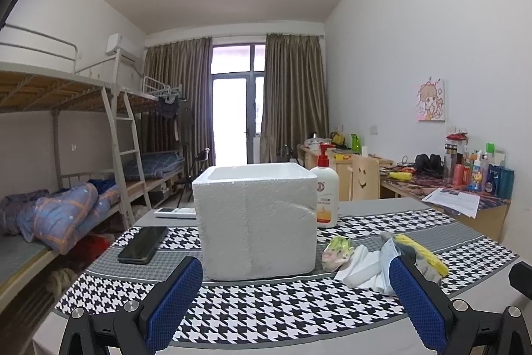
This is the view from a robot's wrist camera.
> Suppose an object were set at the exact midpoint of the pump bottle @ column 326, row 192 and the black phone. Would it show up left of the pump bottle @ column 326, row 192 in the image?
yes
> Suppose a bug flipped the camera feed horizontally. Would the black phone then show up to the right or left of the pump bottle @ column 326, row 192?
right
